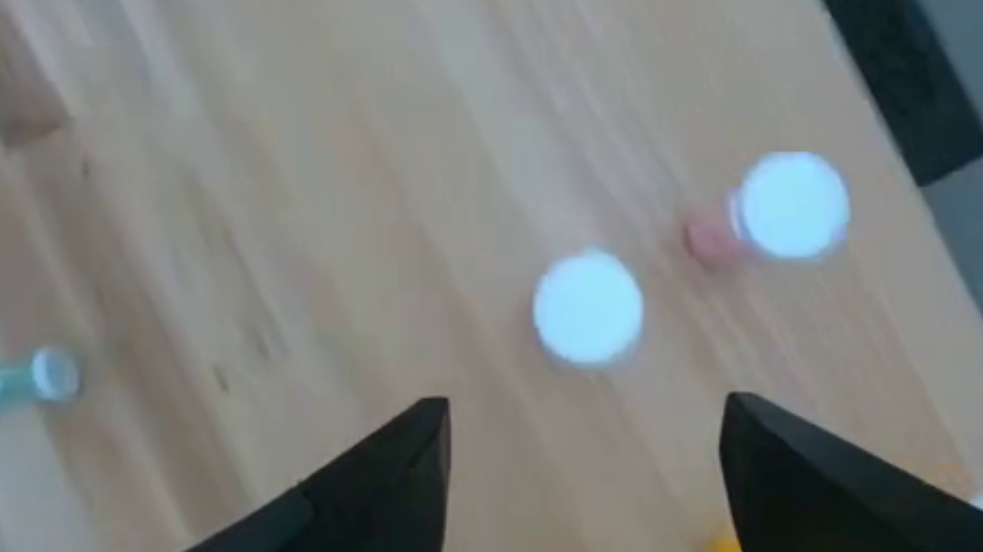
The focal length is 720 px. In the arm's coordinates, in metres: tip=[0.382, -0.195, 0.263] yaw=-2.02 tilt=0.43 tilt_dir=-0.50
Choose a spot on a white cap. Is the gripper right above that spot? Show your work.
White cap: pixel (588, 304)
Where the gripper would land: (546, 390)
Gap right in the picture ≈ 0.006 m
Gap up in the picture ≈ 0.023 m
Picture right, in the arm's axes = (cos(yaw), sin(yaw)) = (cos(-2.02), sin(-2.02)) = (-0.434, -0.901)
Picture up, in the arm's axes = (-sin(yaw), cos(yaw)) = (0.901, -0.434)
Move = gap right × picture right + gap up × picture up = 0.006 × (-0.434, -0.901) + 0.023 × (0.901, -0.434) = (0.018, -0.015) m
Goal = tip + move = (0.382, -0.195) + (0.018, -0.015) = (0.400, -0.210) m
Distance to move = √(0.018² + (-0.015)²) = 0.023 m
Lined up (within 0.02 m)? 0.023 ≥ 0.02, so no
